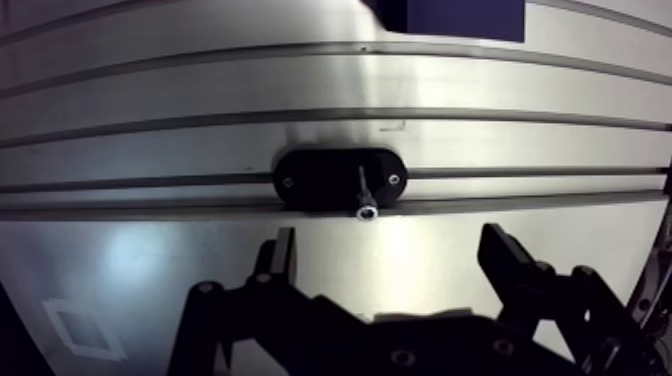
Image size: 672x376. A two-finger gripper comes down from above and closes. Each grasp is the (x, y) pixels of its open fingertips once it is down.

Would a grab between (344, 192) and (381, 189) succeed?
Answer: Yes

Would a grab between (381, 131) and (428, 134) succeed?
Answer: No

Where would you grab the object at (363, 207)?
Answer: [[339, 190], [385, 191]]

